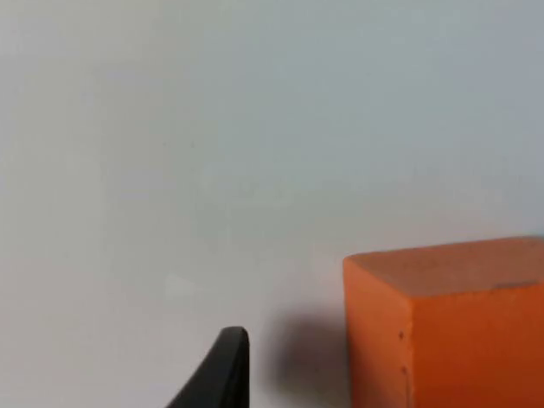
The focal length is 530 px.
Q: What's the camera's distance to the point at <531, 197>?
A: ~6.2 in.
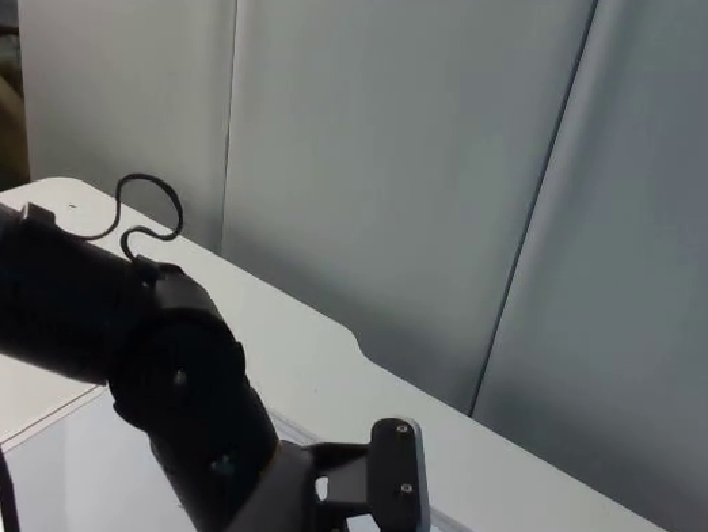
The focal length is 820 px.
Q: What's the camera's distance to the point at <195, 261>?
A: ~38.9 in.
